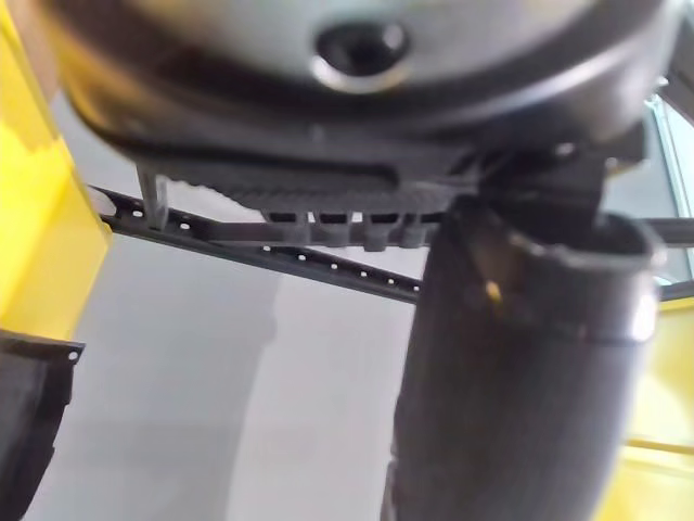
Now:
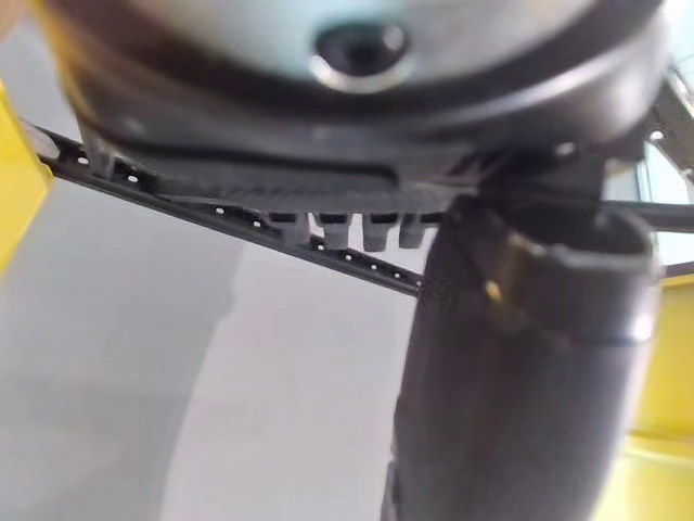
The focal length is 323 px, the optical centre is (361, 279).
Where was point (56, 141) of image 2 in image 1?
[113, 198]
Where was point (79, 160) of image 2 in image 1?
[134, 213]
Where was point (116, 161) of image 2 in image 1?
[169, 211]
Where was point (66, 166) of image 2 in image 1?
[123, 221]
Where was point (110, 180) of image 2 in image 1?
[164, 231]
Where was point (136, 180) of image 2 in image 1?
[187, 227]
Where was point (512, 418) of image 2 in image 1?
on the gripper
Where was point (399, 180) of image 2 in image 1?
on the gripper
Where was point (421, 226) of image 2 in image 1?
on the gripper
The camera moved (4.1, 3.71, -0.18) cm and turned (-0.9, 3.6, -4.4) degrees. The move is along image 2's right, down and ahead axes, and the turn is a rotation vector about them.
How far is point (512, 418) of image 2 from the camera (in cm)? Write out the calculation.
Same point in image 1: it moves with the camera, so can't triangulate
Depth by eye ~ 4.9 cm
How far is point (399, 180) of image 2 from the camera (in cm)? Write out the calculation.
Same point in image 1: it moves with the camera, so can't triangulate
Depth by eye ~ 6.3 cm
